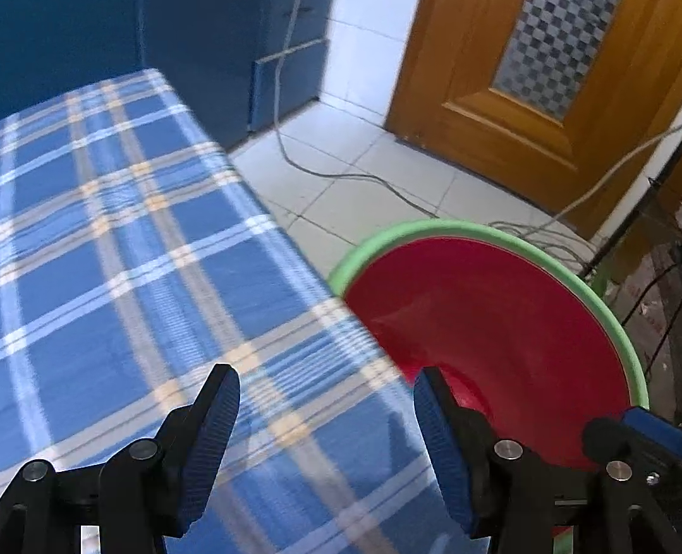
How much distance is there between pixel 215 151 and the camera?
9.97 inches

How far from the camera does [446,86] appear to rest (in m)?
1.088

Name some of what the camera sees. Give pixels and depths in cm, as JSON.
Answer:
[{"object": "blue plaid tablecloth", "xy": [42, 295], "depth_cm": 16.4}]

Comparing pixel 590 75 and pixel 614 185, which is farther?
pixel 614 185

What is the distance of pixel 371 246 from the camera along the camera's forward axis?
0.824 feet

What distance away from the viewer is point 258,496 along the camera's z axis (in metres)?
0.132

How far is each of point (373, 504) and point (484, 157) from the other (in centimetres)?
125.4

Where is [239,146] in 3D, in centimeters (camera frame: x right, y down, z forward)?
(-31.2, -40.6, 113.3)

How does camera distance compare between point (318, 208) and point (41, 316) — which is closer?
point (41, 316)

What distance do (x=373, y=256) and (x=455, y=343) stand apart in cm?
19.0

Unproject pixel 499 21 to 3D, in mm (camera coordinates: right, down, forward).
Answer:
(455, -722, 866)

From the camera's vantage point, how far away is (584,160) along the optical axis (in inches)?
40.76

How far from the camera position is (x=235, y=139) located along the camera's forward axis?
109.5 cm

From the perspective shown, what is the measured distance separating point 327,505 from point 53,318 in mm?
158

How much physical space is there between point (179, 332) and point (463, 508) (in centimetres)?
14.4

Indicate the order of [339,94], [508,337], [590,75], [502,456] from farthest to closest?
[339,94]
[590,75]
[508,337]
[502,456]

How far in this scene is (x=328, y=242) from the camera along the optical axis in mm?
985

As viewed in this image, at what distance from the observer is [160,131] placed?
26.0 centimetres
